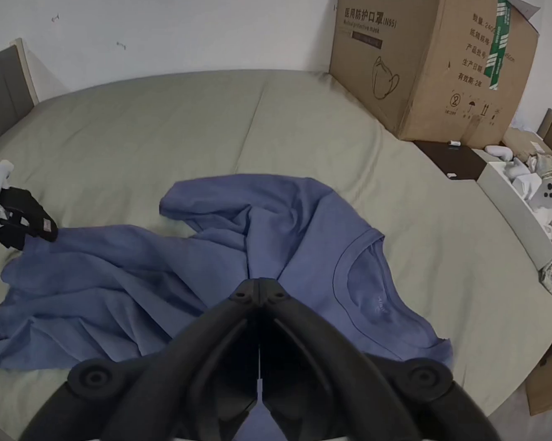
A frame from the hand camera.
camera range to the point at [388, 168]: 0.442 metres
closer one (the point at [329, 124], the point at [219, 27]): The point at [329, 124]
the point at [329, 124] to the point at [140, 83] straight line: 0.744 metres
